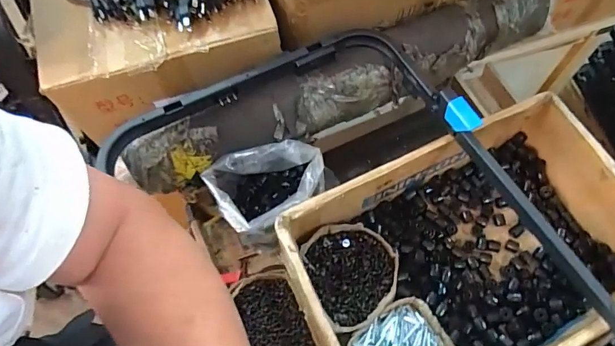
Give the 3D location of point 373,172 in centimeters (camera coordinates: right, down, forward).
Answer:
(10.1, -0.2, 63.2)

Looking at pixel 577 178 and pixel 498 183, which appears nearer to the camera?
pixel 498 183

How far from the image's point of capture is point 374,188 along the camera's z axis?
0.68 meters

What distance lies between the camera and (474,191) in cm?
78.6

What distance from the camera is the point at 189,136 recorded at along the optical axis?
2.223ft

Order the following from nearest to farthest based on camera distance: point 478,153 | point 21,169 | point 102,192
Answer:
point 21,169 → point 102,192 → point 478,153

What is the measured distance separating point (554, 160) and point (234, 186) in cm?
58.8

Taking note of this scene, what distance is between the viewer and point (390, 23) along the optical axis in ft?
2.56

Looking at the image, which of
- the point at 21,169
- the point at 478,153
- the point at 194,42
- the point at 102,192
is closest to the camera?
the point at 21,169

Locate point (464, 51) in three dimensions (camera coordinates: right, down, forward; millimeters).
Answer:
(283, -219, 727)

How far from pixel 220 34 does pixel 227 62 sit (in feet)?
0.17

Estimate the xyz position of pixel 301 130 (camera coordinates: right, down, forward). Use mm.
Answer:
(-9, -73, 718)

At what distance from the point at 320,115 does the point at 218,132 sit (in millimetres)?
167

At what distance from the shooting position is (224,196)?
0.70 metres

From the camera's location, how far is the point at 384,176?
65.5 centimetres

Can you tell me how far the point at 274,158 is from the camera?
0.71m

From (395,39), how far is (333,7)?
0.392 ft

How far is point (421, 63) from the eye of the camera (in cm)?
72.5

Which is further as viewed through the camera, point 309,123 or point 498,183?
point 309,123

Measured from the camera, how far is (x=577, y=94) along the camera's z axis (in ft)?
4.93

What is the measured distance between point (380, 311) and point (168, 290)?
0.41 m

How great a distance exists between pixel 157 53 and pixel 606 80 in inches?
62.77
